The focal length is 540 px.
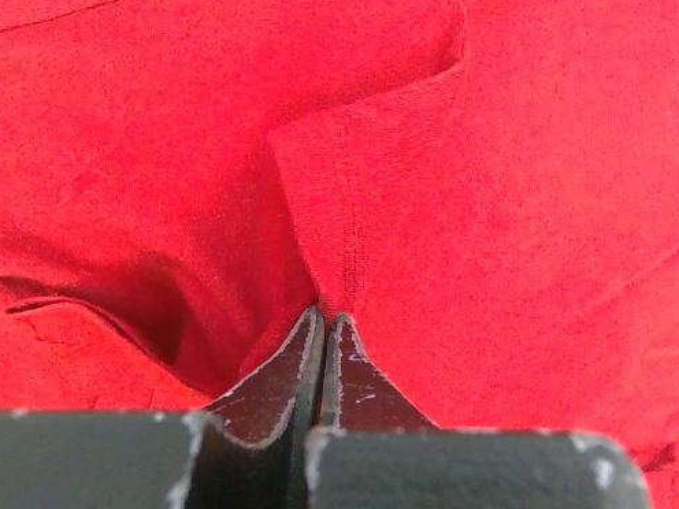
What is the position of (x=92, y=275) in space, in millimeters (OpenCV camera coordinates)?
(-84, 7, 184)

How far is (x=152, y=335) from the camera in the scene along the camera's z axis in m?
0.19

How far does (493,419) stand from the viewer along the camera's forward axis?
244mm

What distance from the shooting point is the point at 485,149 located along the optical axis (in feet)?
0.74

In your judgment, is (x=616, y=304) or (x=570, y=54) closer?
(x=570, y=54)

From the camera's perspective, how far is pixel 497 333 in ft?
0.78

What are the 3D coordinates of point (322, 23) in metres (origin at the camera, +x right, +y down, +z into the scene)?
(-0.006, -0.087, 0.202)

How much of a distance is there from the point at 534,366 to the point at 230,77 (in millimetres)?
182

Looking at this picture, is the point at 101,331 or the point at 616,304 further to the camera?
the point at 616,304

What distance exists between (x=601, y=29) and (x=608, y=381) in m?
0.17

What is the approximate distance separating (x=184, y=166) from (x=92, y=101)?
0.118 feet

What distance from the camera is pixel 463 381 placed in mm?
237

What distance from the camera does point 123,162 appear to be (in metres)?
0.18

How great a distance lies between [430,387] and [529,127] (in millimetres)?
121

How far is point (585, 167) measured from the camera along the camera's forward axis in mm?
242

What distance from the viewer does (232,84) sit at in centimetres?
19.3
